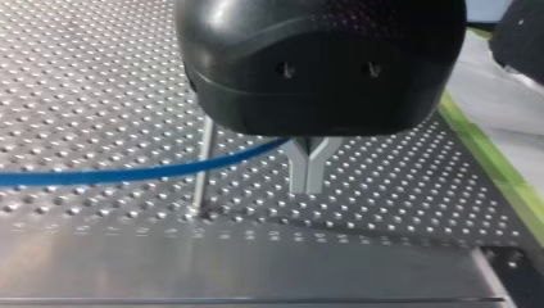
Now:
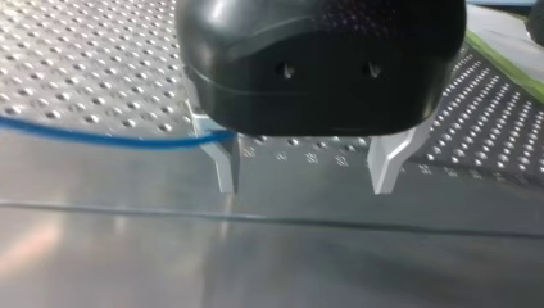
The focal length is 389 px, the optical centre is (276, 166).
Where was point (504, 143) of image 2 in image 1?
[441, 204]
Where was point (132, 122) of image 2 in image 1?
[134, 213]
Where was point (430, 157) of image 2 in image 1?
[371, 226]
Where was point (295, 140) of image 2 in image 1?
[262, 218]
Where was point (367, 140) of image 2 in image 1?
[323, 212]
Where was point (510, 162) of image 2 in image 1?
[438, 226]
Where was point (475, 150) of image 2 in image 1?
[412, 216]
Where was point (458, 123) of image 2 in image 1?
[404, 186]
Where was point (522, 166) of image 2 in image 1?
[450, 229]
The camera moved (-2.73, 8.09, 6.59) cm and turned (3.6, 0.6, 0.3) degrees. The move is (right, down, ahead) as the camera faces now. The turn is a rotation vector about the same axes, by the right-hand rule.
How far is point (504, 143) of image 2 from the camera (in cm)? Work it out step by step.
Match in image 1: (441, 204)
Lens distortion: small
Corrected for the turn = (441, 204) rotated by (-3.6, -0.6, -0.3) degrees = (438, 228)
Parallax in y = 228 - 143 = 85 px
Pixels from centre = 228 - 166 = 62 px
Depth = (focal length · move down - pixels from centre · move ahead) / parallax = (389 · 8.09 - 62 · 6.59) / 85 = (3147.01 - 408.58) / 85 = 2738.43 / 85 = 32.2 cm
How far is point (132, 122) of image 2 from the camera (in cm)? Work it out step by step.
Match in image 1: (134, 213)
Lens distortion: small
Corrected for the turn = (134, 213) rotated by (-3.6, -0.6, -0.3) degrees = (128, 239)
Parallax in y = 239 - 122 = 117 px
Pixels from centre = 239 - 166 = 73 px
Depth = (focal length · move down - pixels from centre · move ahead) / parallax = (389 · 8.09 - 73 · 6.59) / 117 = (3147.01 - 481.07) / 117 = 2665.94 / 117 = 22.8 cm
